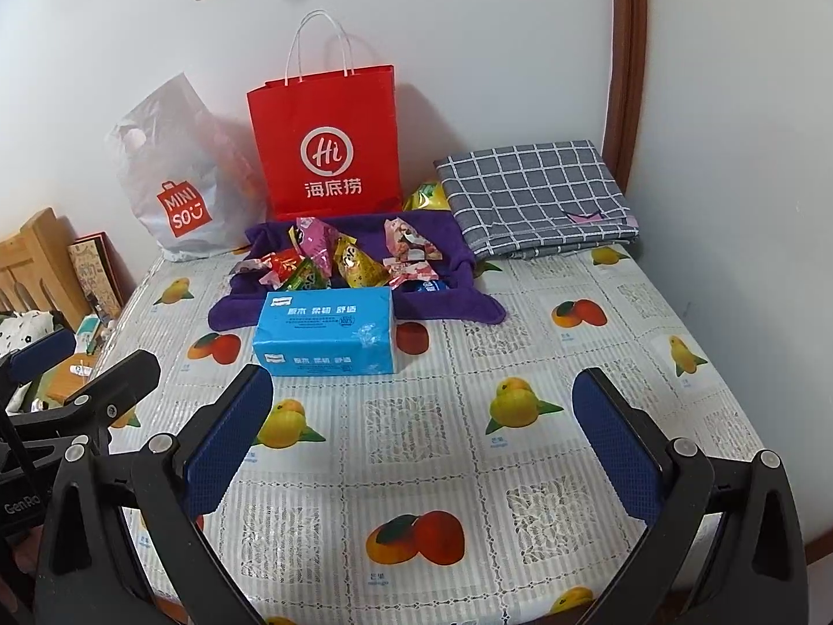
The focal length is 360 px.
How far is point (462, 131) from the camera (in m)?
0.646
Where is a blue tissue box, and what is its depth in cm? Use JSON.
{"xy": [334, 331], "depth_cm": 35.3}
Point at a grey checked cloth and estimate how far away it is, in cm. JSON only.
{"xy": [514, 200], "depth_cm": 59.3}
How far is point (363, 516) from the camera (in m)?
0.250
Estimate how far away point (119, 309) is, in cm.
68.8
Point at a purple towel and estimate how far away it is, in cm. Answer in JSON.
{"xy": [462, 302], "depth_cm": 43.1}
